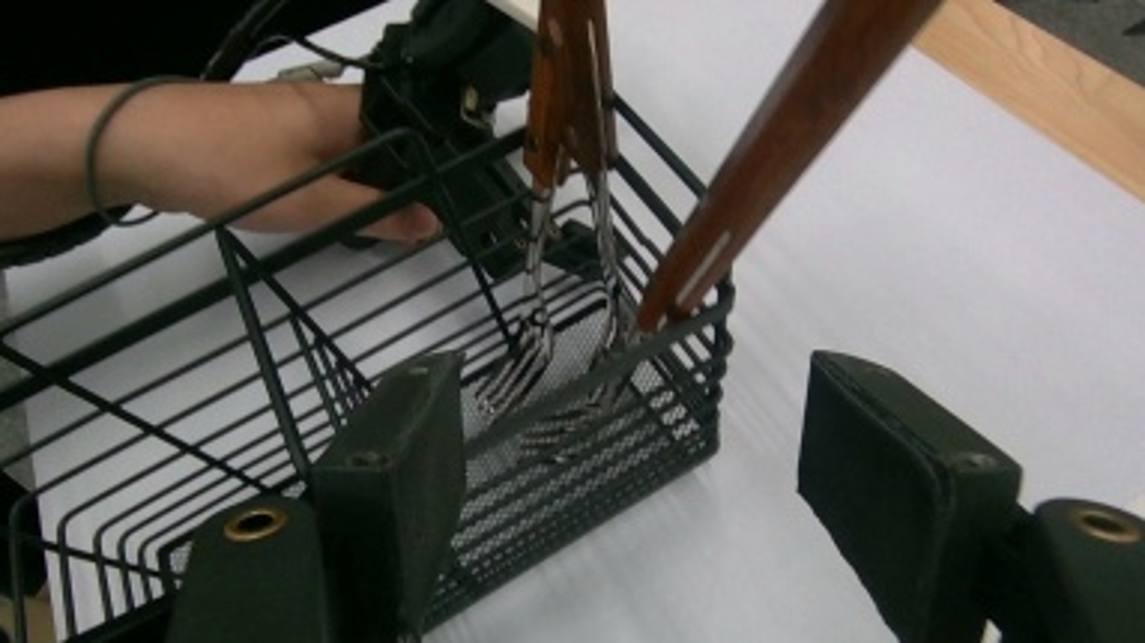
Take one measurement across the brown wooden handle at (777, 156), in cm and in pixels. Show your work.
True size ≈ 1.1 cm
Edge pixels: (744, 130), (800, 175)
Size in pixels = √((800 - 744)² + (175 - 130)²) = 72 px
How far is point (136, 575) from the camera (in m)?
0.259
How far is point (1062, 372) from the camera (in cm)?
26.0
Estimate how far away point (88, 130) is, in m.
0.235
